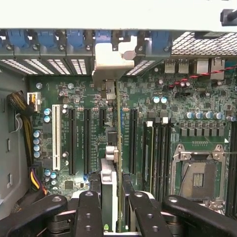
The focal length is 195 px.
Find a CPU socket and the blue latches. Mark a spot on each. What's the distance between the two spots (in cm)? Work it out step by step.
CPU socket: at (199, 177), depth: about 27.1 cm
Blue latches: at (51, 38), depth: about 13.6 cm
Gap across the image: about 22.4 cm
Depth gap = 27.1 - 13.6 = 13.5 cm
Distance = sqrt(gap across the image^2 + depth gap^2) = sqrt(22.4^2 + 13.5^2) = 26.2 cm
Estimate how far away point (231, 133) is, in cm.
26.8
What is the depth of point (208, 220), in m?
0.084
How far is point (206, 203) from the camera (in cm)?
27.2
